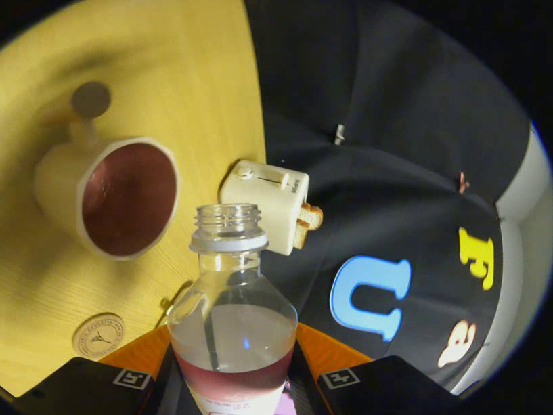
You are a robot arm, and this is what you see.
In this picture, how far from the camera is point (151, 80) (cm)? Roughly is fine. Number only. 20
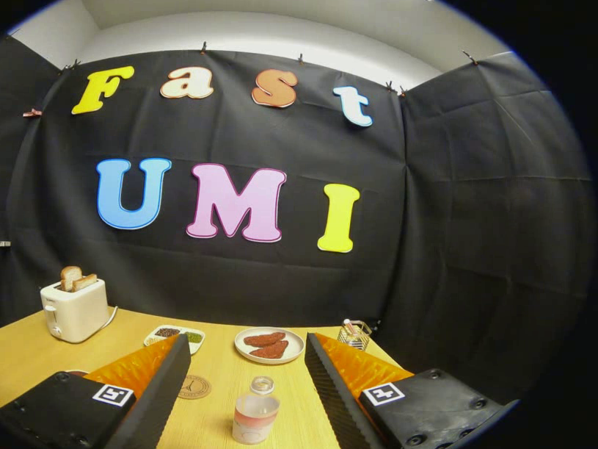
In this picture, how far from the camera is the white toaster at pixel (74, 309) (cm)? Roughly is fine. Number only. 35
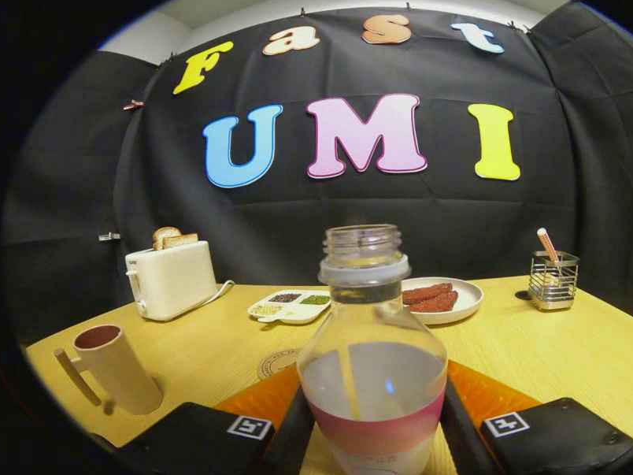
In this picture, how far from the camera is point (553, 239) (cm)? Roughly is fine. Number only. 54
